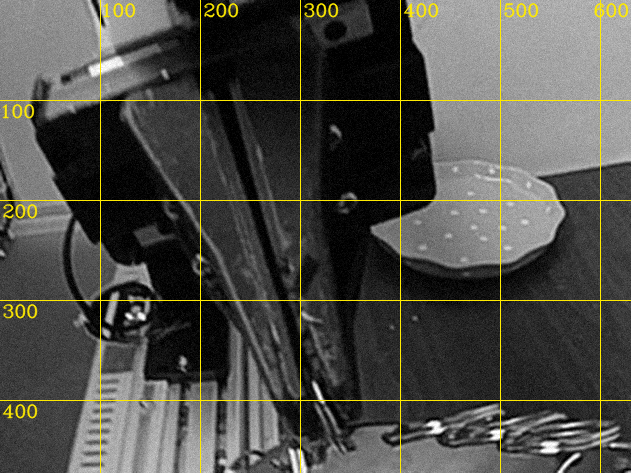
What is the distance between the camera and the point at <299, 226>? 13 centimeters
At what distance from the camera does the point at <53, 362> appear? 57 centimeters
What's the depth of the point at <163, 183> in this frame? 14 centimeters
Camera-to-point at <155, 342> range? 57 centimeters
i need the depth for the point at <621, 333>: 53 centimeters
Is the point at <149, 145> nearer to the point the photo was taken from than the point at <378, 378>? yes
